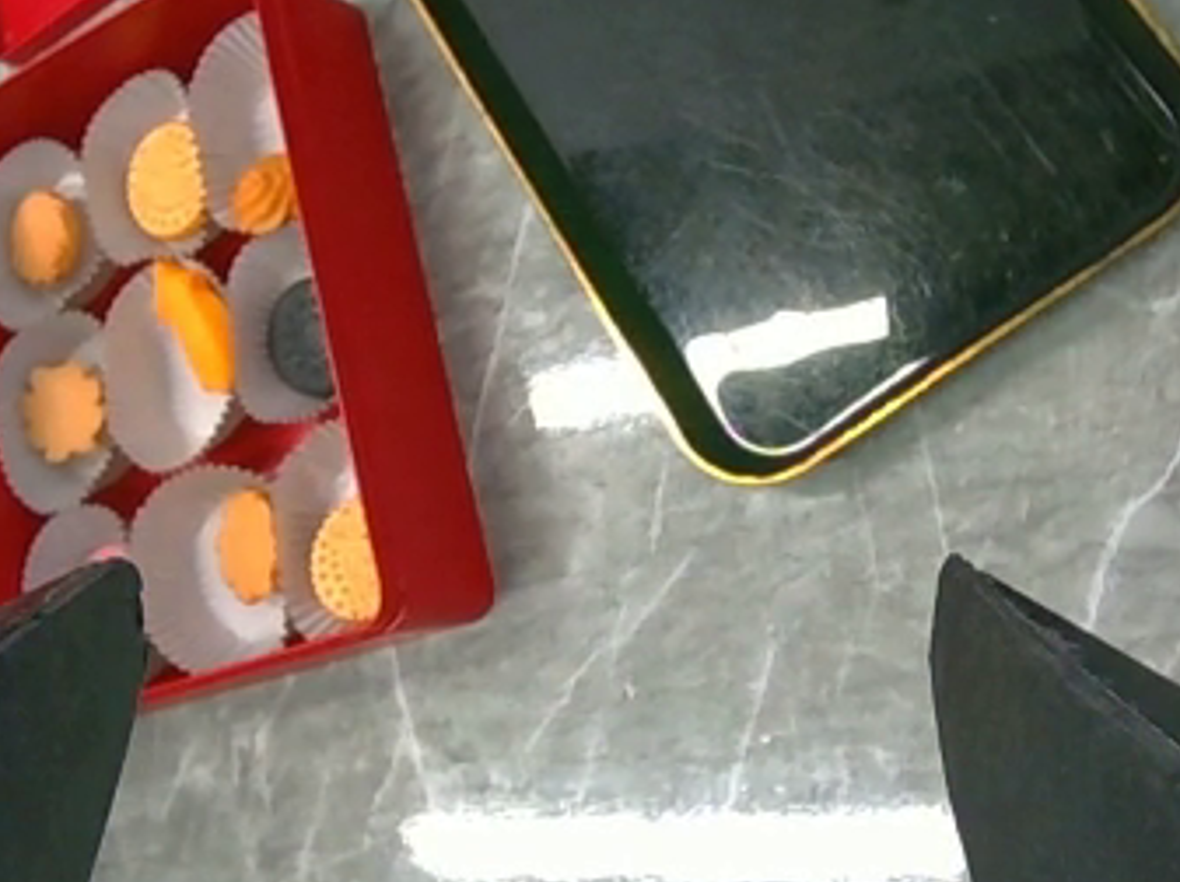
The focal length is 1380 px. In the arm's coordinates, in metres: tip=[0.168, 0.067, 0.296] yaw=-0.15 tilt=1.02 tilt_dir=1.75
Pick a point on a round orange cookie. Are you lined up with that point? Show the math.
Round orange cookie: pixel (250, 533)
Where the gripper would land, going straight down: (1034, 541)
Offset right in the image ≈ -0.281 m
Offset up in the image ≈ 0.000 m
Image right, in the arm's axes = (cos(yaw), sin(yaw)) = (cos(-0.15), sin(-0.15)) = (0.989, -0.149)
Image up, in the arm's axes = (-sin(yaw), cos(yaw)) = (0.149, 0.989)
Move = offset right · image right + offset up · image up = -0.281 · (0.989, -0.149) + 0.000 · (0.149, 0.989) = (-0.278, 0.042) m
Target = tip + move = (0.168, 0.067) + (-0.278, 0.042) = (-0.110, 0.109) m
Distance to move = √((-0.278)² + 0.042²) = 0.281 m
Lined up (within 0.02 m)? 0.281 ≥ 0.02, so no
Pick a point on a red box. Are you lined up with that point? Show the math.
Red box: pixel (397, 411)
Where the gripper would land, going straight down: (1034, 541)
Offset right in the image ≈ -0.201 m
Offset up in the image ≈ 0.042 m
Image right, in the arm's axes = (cos(yaw), sin(yaw)) = (cos(-0.15), sin(-0.15)) = (0.989, -0.149)
Image up, in the arm's axes = (-sin(yaw), cos(yaw)) = (0.149, 0.989)
Move = offset right · image right + offset up · image up = -0.201 · (0.989, -0.149) + 0.042 · (0.149, 0.989) = (-0.193, 0.071) m
Target = tip + move = (0.168, 0.067) + (-0.193, 0.071) = (-0.025, 0.138) m
Distance to move = √((-0.193)² + 0.071²) = 0.206 m
Lined up (within 0.02 m)? 0.206 ≥ 0.02, so no
